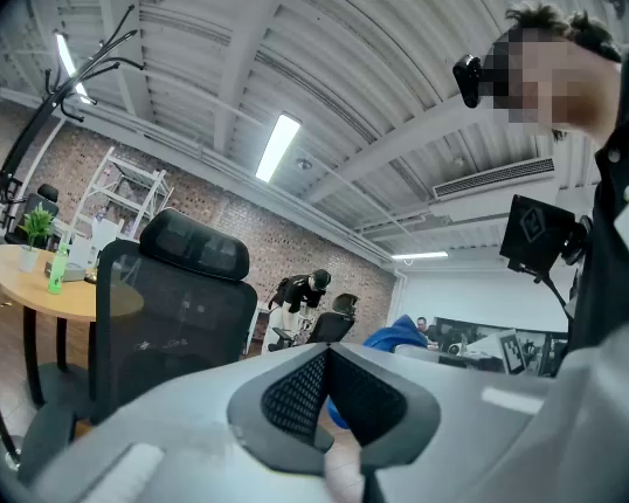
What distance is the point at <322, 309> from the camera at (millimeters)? 3537 mm
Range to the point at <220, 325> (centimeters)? 53.3 cm
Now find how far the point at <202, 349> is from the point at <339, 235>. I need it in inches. 138.3 in
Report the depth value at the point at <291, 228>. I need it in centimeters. 333.5 cm
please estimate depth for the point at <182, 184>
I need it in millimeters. 2396 mm
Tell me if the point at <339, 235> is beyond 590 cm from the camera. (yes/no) No
